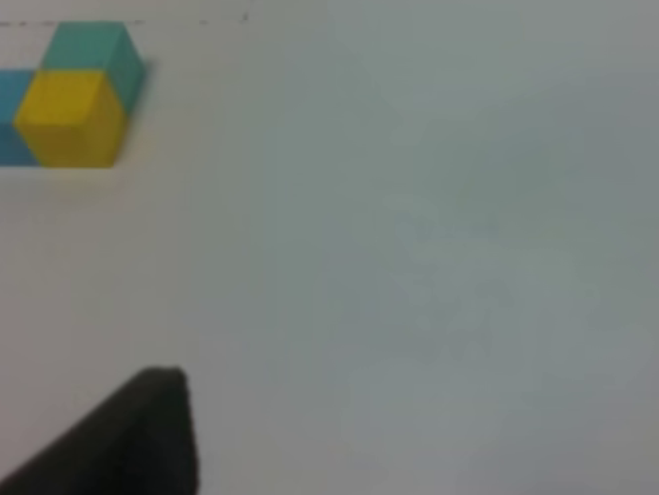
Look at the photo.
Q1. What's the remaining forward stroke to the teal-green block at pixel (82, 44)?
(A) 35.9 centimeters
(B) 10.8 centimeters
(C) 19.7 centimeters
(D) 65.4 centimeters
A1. A

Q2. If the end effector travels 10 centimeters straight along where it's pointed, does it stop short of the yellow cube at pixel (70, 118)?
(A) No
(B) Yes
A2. B

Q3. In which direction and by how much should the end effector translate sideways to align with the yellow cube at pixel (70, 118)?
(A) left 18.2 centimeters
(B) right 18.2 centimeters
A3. A

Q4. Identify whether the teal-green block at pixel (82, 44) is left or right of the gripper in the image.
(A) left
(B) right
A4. A

